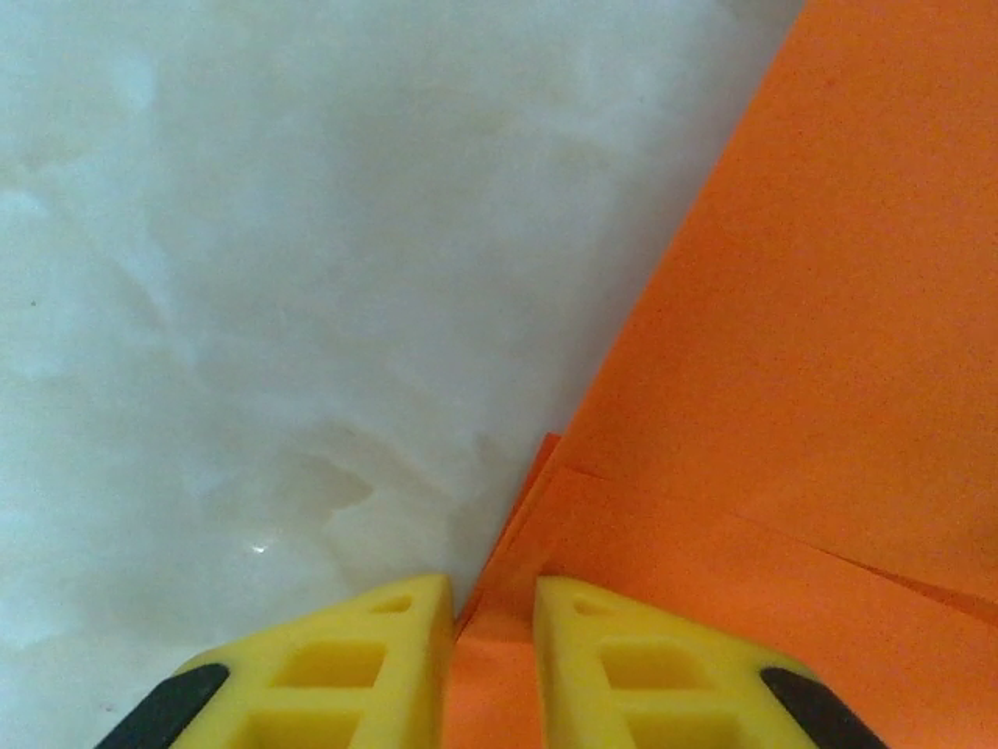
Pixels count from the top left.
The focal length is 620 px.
As shown by the wrist cam, the gripper reaches the paper located at (811, 312) in aim by moving up.
To center on the paper located at (811, 312), the arm must translate right.
To be level with the paper located at (811, 312), the gripper must still advance 7 millimetres.
